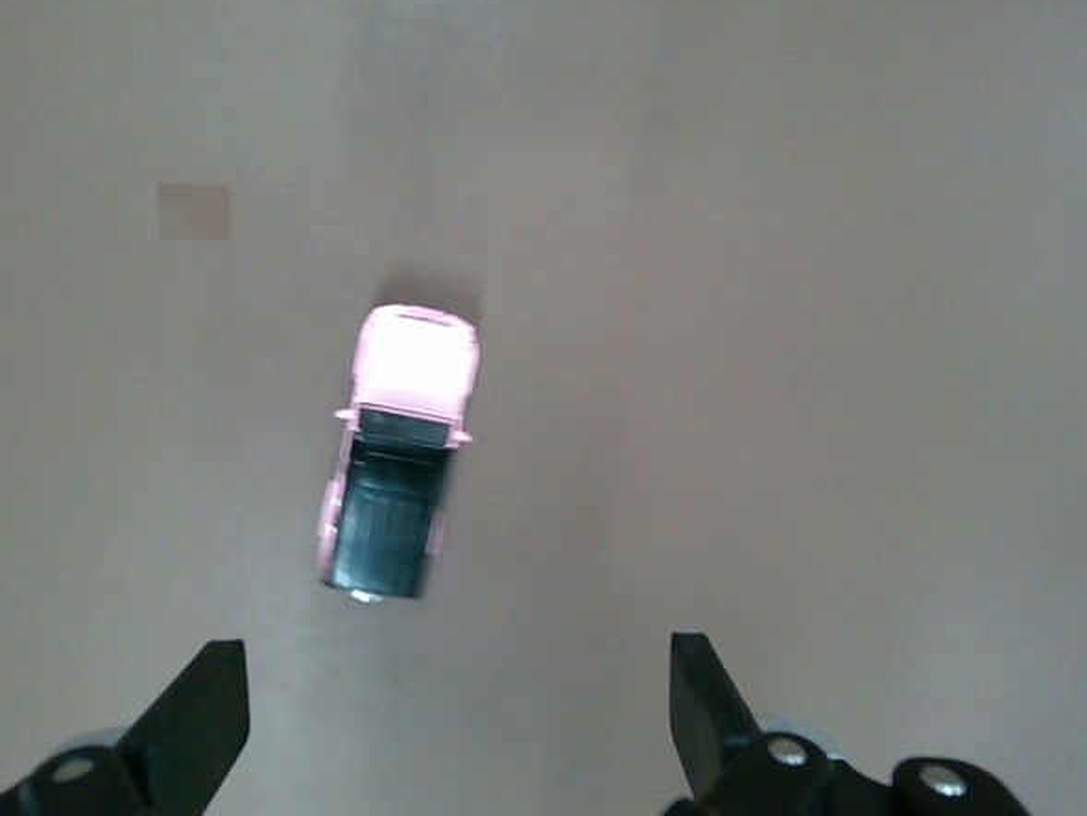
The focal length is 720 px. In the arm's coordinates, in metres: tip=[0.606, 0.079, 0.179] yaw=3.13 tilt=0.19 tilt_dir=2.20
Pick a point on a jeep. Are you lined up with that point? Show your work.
Jeep: pixel (395, 458)
Where the gripper would land: (444, 447)
Error right in the picture ~ -0.021 m
Error up in the picture ~ -0.003 m
Picture right, in the arm's axes = (cos(yaw), sin(yaw)) = (cos(3.13), sin(3.13)) = (-1.000, 0.012)
Picture up, in the arm's axes = (-sin(yaw), cos(yaw)) = (-0.012, -1.000)
Move = error right * picture right + error up * picture up = -0.021 * (-1.000, 0.012) + (-0.003) * (-0.012, -1.000) = (0.021, 0.003) m
Target = tip + move = (0.606, 0.079) + (0.021, 0.003) = (0.627, 0.082) m
Length of the move = sqrt(0.021**2 + 0.003**2) = 0.021 m
Lined up (within 0.02 m)? 0.021 >= 0.02, so no
